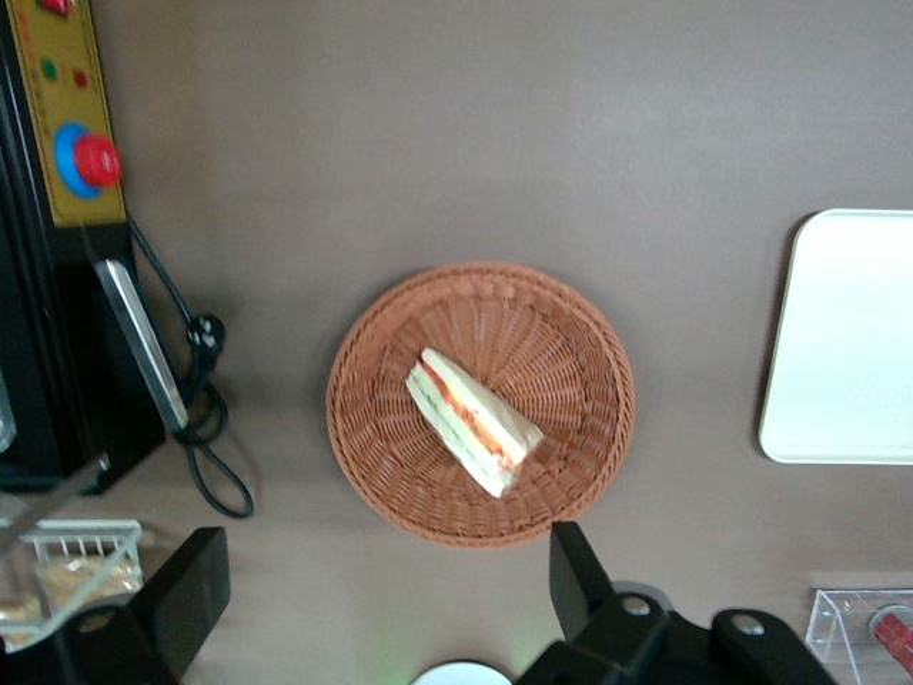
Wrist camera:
What's the z-distance of the sandwich from the camera?
A: 29.4 centimetres B: 47.5 centimetres
B
What's the z-distance of the basket @ (528, 336) from the camera?
A: 226.3 centimetres B: 111.0 centimetres C: 54.4 centimetres
C
Not the length, the width: how wide is the sandwich?
A: 11.6 centimetres B: 6.6 centimetres
B
Determine the physical width of the basket @ (528, 336).
A: 7.2 centimetres B: 29.0 centimetres C: 3.6 centimetres D: 14.4 centimetres
B
